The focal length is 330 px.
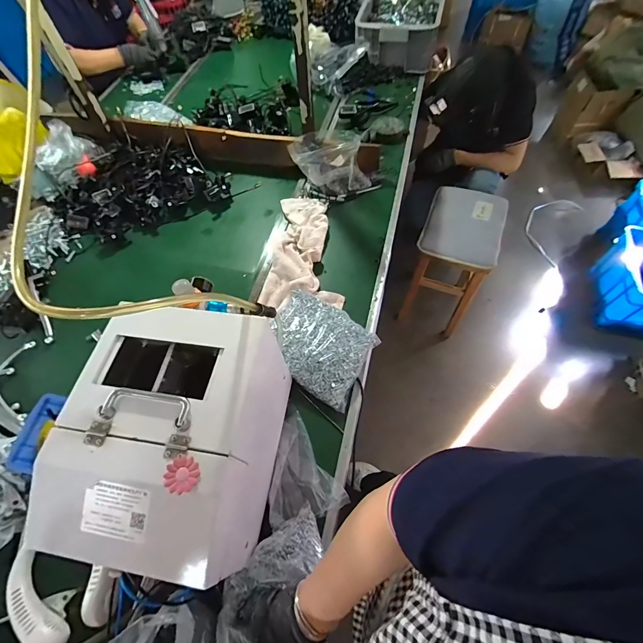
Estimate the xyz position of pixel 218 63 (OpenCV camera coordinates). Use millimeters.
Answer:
(-421, -1053, 1366)

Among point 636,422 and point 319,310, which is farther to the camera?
point 636,422

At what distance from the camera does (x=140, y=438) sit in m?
0.40

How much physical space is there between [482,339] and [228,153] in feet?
4.17

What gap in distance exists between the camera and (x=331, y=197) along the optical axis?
0.95 m

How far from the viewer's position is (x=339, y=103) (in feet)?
3.93

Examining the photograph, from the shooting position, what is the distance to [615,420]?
53.20 inches

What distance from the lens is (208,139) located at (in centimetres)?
97.8

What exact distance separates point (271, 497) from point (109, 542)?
251 mm

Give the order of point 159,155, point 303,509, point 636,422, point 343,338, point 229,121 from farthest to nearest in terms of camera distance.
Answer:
point 636,422 → point 229,121 → point 159,155 → point 343,338 → point 303,509

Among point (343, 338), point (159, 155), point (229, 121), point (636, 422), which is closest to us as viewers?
point (343, 338)

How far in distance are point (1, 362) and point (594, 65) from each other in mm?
2978

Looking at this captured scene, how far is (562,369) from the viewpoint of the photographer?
57.82 inches

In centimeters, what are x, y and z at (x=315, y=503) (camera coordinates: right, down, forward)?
(-1.0, 31.2, 57.2)

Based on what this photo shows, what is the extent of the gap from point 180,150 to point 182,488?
38.65 inches

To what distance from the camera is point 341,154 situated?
929 millimetres

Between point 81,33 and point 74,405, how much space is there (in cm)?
148.5

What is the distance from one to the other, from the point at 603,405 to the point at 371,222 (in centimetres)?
126.5

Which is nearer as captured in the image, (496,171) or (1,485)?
(1,485)

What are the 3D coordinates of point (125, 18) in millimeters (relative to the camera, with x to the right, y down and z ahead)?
(-807, -1248, 1377)

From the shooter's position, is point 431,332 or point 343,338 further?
point 431,332

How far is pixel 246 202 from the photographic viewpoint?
3.175ft

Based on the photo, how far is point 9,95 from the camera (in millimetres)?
1495
